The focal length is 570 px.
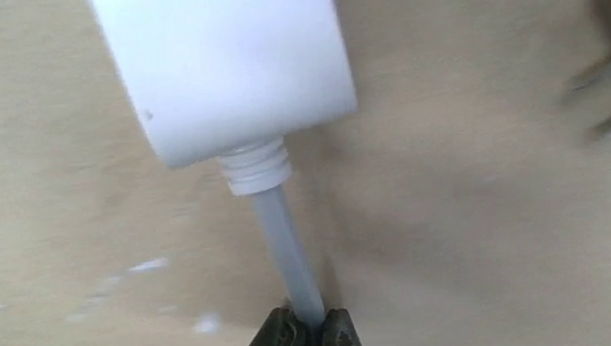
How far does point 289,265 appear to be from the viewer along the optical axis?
0.125 meters

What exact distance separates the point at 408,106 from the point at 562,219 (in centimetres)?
5.1

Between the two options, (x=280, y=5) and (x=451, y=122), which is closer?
(x=280, y=5)

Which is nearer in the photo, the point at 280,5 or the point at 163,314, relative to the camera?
the point at 280,5

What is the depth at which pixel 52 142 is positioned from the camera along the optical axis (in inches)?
5.25

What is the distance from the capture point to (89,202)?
0.138 m

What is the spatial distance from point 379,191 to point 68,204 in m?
0.074

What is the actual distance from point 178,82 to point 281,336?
56 mm

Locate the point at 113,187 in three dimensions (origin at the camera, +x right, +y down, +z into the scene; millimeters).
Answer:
(-45, 4, 137)

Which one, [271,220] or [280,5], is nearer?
[280,5]

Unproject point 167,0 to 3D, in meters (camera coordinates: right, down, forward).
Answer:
(-0.019, -0.024, 0.083)

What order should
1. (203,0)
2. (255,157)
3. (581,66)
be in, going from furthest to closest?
1. (581,66)
2. (255,157)
3. (203,0)

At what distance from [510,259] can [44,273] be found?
0.119 m

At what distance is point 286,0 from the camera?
0.085 metres

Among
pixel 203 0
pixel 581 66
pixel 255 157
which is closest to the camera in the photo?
pixel 203 0

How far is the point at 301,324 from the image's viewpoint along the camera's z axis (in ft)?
0.418

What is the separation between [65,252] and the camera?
14.2 cm

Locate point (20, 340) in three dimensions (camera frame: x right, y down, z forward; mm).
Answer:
(-74, 44, 150)

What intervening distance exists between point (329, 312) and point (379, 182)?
1.33 inches

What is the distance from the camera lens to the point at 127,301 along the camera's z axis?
14.7 cm

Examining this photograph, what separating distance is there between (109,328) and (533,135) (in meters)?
0.118

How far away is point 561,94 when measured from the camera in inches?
5.18

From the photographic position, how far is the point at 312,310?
13.1 cm
